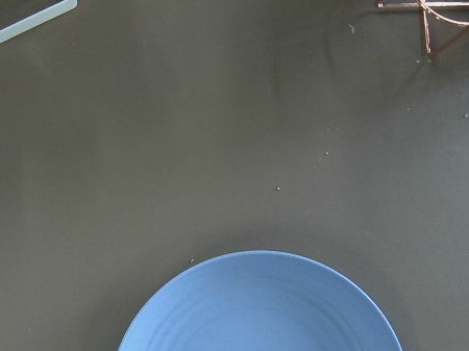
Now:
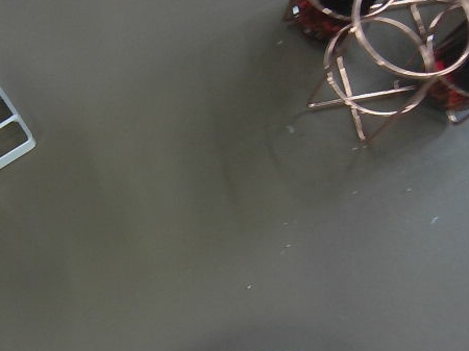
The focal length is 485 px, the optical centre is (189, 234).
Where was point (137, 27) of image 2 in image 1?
out of view
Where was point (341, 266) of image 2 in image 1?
[377, 182]
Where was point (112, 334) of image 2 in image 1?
[132, 212]
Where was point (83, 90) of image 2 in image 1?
out of view
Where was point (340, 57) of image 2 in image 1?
out of view
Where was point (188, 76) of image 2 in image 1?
out of view
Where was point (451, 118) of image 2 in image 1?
out of view
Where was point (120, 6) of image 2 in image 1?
out of view
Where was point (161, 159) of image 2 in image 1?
[209, 40]
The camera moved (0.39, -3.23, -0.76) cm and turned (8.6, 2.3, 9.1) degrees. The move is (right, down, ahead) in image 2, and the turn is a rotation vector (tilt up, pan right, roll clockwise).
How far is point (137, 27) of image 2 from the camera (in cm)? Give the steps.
Same point in image 1: out of view, so can't triangulate
Depth ~ 45.1 cm
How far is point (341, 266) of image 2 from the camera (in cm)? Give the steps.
Same point in image 1: (377, 182)
Lens distortion: small
Corrected for the turn = (377, 182) rotated by (-8.6, -2.3, -9.1) degrees = (349, 228)
Disparity in y = 228 - 266 = -38 px
Pixels from centre = 228 - 234 = -6 px
Depth = (focal length * move down - pixels from centre * move ahead) / disparity = (485 * (-3.23) - (-6) * (-0.76)) / (-38) = (-1566.55 - 4.56) / (-38) = -1571.11 / (-38) = 41.3 cm
